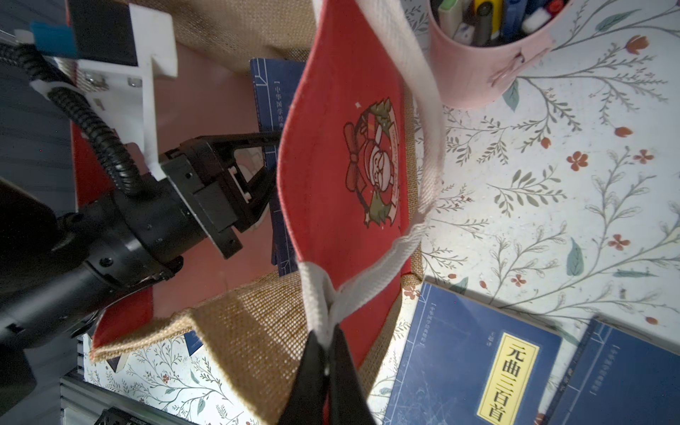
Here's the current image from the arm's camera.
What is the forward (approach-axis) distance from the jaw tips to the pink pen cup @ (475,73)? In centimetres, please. 15.7 cm
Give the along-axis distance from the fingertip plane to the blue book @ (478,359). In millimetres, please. 105 mm
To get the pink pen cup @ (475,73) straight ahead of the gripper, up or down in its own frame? up
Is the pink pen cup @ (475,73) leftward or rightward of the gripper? right
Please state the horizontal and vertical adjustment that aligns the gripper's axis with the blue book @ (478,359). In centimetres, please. right by 16.2 cm, down by 16.8 cm
